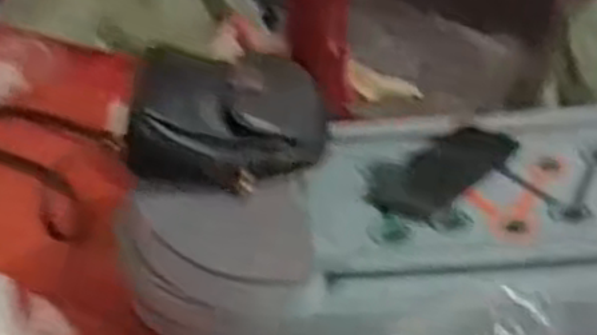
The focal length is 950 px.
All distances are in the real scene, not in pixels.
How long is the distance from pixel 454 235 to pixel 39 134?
51.2 cm

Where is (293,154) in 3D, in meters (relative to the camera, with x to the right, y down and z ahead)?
(-0.005, -0.012, 0.824)

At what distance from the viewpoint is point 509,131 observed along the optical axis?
3.078ft

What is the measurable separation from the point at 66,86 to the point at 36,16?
564 mm

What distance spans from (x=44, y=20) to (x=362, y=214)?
99.9 cm

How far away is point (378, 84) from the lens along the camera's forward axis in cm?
108.5

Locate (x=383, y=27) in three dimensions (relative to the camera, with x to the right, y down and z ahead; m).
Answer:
(0.216, -0.355, 2.425)

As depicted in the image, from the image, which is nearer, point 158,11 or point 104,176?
point 104,176

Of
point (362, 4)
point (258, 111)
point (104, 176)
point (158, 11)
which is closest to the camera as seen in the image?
point (258, 111)

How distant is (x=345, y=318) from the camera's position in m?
0.741

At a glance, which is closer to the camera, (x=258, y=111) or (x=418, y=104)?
(x=258, y=111)

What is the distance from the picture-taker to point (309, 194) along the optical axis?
842 mm

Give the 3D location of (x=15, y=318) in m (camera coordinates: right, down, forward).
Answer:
(-0.187, 0.100, 0.614)

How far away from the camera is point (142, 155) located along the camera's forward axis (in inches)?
31.04

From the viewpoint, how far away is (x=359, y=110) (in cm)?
105.9

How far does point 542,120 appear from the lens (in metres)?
0.955

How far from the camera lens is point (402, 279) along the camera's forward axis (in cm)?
76.5

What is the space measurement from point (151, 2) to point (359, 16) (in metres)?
0.921

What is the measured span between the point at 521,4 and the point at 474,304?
1.680m

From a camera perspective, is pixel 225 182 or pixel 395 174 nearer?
pixel 225 182

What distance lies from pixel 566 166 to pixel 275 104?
27.5cm

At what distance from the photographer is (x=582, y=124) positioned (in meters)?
0.945

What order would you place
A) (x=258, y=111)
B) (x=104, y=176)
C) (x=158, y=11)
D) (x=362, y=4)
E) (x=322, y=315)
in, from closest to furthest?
(x=322, y=315) → (x=258, y=111) → (x=104, y=176) → (x=158, y=11) → (x=362, y=4)
